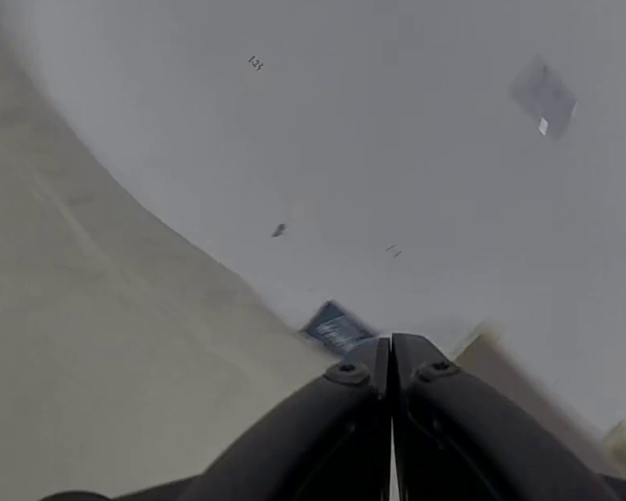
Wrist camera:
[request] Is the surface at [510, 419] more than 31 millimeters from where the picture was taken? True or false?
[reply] true
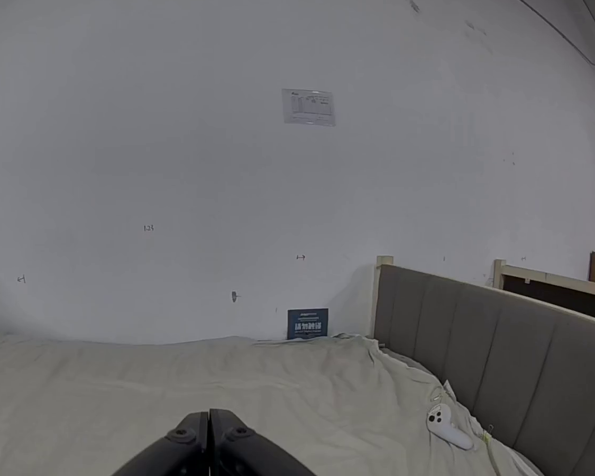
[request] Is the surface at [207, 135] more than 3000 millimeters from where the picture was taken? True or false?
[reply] false
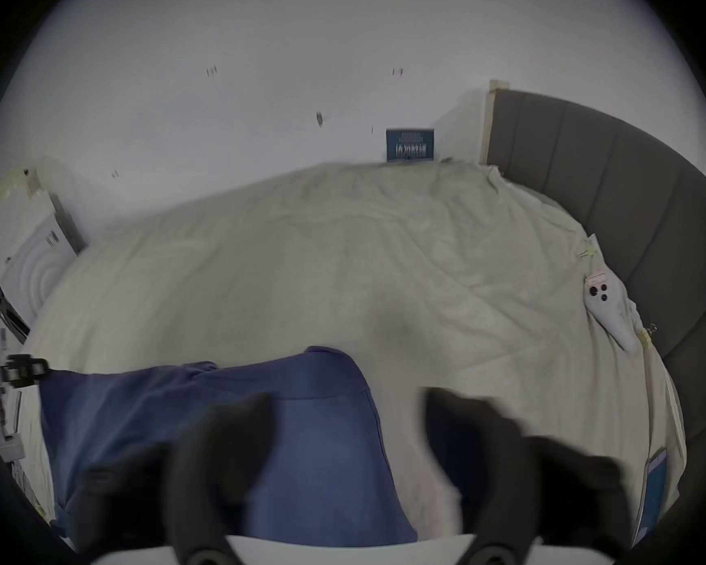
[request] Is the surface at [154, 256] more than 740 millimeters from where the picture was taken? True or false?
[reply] false
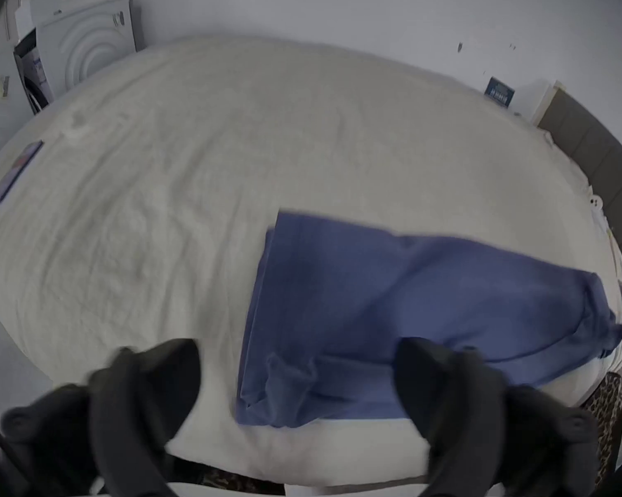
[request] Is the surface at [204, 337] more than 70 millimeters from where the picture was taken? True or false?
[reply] true
